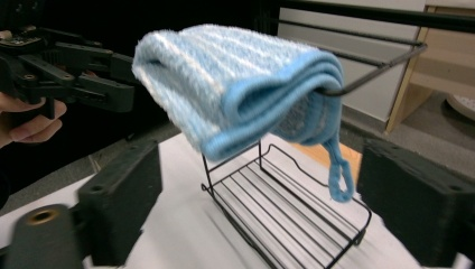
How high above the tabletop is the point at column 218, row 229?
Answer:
~0 millimetres
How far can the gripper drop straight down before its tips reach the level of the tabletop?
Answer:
~256 millimetres
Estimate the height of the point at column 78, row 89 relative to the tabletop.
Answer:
~253 millimetres
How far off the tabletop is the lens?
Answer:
~328 millimetres
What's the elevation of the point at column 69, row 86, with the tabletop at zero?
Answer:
~258 millimetres
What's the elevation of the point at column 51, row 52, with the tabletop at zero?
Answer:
~270 millimetres
